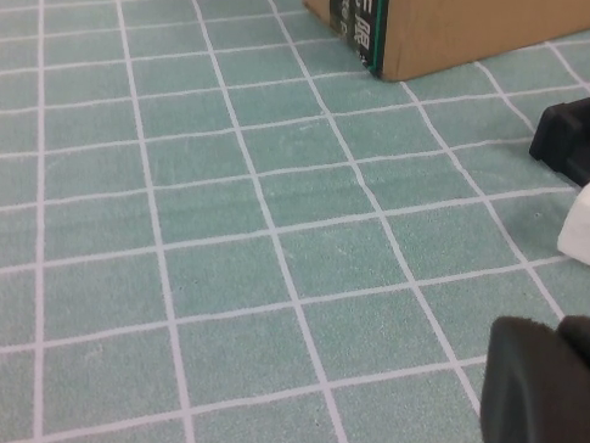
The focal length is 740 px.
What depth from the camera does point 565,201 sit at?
0.337m

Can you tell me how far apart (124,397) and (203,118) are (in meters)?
0.169

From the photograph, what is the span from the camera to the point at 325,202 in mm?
331

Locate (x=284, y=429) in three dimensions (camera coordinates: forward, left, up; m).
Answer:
(0.245, 0.004, -0.069)

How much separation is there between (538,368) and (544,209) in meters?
0.253

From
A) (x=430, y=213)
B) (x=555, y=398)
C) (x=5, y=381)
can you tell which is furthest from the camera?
(x=430, y=213)

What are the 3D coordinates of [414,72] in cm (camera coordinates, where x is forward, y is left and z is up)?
(40.5, -6.5, 8.1)

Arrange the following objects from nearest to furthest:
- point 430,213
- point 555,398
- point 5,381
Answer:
point 555,398
point 5,381
point 430,213

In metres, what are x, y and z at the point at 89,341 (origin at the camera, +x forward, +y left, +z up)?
(0.268, 0.075, -0.044)

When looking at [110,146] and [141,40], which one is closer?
[110,146]

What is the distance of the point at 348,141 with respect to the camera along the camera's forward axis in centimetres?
36.5

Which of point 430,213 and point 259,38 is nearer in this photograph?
point 430,213

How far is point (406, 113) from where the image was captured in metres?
0.384

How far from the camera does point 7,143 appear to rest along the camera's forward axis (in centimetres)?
35.5

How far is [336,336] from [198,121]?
151 mm

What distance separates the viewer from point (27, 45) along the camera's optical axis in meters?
0.426

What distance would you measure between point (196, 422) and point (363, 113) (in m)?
0.198

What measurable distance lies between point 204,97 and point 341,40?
0.099m

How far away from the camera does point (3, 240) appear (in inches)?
12.00

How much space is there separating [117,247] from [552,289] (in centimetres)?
17.6

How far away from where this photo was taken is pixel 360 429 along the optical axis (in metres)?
0.246

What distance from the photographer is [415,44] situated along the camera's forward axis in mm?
392

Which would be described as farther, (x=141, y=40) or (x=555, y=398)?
(x=141, y=40)
